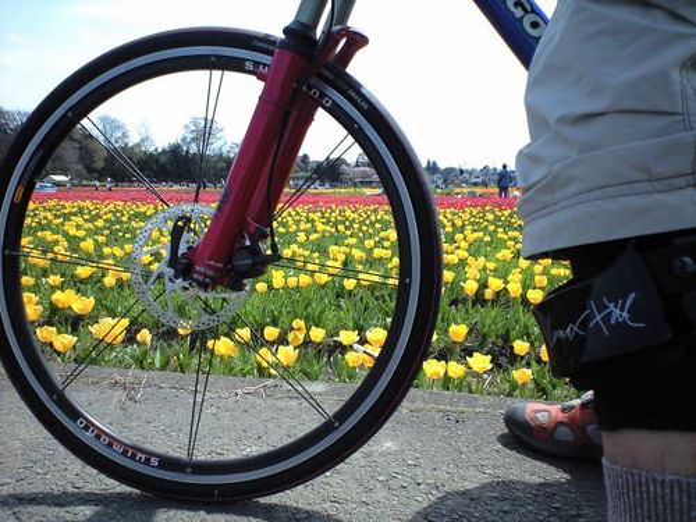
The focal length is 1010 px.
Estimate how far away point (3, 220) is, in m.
1.36
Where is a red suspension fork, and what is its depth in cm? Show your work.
Pixel: (266, 151)
Endpoints: (202, 284), (336, 28)
Size in the image = √((336 - 202)² + (284 - 28)²) = 289 px
True size ≈ 36.5 cm
Distance from the camera = focal length · true size / size in the image = 1010 · 36.5 / 289 = 127.6 cm
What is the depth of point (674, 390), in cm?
95.3
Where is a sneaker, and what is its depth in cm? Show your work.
Pixel: (558, 428)
Endpoints: (504, 416), (600, 435)
Size in the image = √((600 - 504)² + (435 - 416)²) = 98 px
True size ≈ 14.0 cm
Distance from the camera = focal length · true size / size in the image = 1010 · 14.0 / 98 = 144.3 cm
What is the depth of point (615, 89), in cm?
96.6
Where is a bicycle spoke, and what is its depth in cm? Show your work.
Pixel: (206, 131)
Endpoints: (195, 202), (212, 68)
Size in the image = √((212 - 195)² + (202 - 68)²) = 135 px
True size ≈ 20.0 cm
Distance from the camera = focal length · true size / size in the image = 1010 · 20.0 / 135 = 149.6 cm
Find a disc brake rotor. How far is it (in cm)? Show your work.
Pixel: (166, 279)
Endpoints: (155, 215), (199, 329)
Size in the image = √((199 - 155)² + (329 - 215)²) = 122 px
True size ≈ 16.5 cm
Distance from the camera = focal length · true size / size in the image = 1010 · 16.5 / 122 = 136.6 cm
